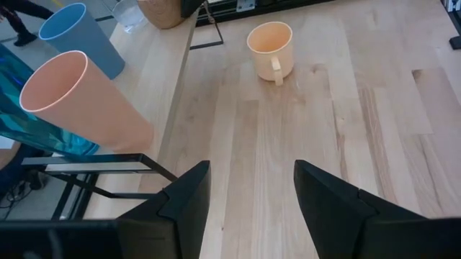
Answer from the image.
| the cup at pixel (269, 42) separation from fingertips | 43.6 cm |
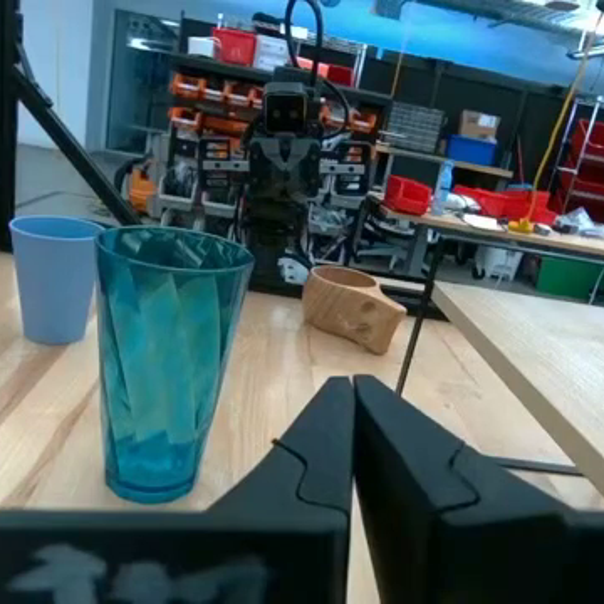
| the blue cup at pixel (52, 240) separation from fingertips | 41.8 cm |
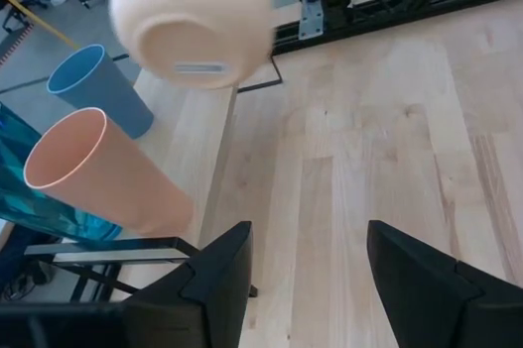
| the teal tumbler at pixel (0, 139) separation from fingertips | 27.8 cm |
